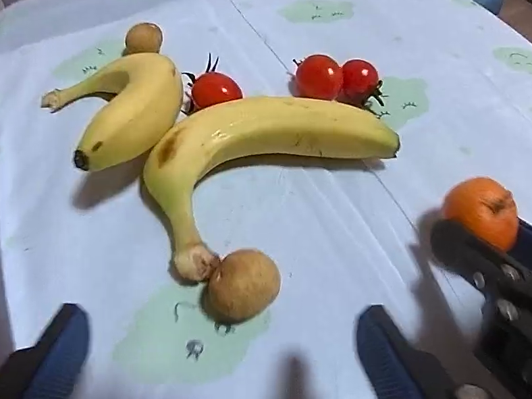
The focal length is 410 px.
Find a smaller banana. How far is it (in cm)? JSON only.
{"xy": [131, 111], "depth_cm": 18.3}
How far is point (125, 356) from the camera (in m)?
0.156
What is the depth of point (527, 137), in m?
0.231
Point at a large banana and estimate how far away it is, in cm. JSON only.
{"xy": [265, 144], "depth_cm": 20.5}
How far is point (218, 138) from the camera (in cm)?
19.7
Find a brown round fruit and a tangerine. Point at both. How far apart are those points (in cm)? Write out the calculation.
Brown round fruit: pixel (244, 283), depth ~ 15.4 cm
Tangerine: pixel (481, 210), depth ~ 15.3 cm
Gap across the image ~ 10.8 cm
Depth gap = 15.4 - 15.3 = 0.1 cm
Total distance = sqrt(gap across the image**2 + depth gap**2) = sqrt(10.8**2 + 0.1**2) = 10.8 cm
